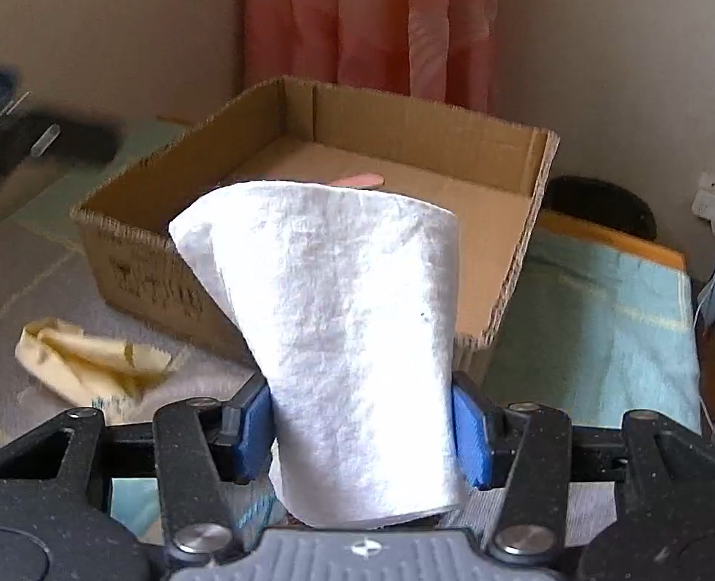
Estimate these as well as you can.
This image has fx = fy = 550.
Operator: From this vantage point, how far off is point column 507, row 571?
Robot: 2.1 inches
Operator: Using depth, how far is point column 413, row 370 from point column 661, row 289?
Robot: 13.2 inches
Operator: Report the point-to-point distance between point column 507, row 571 and point column 9, row 48.
Robot: 20.6 inches
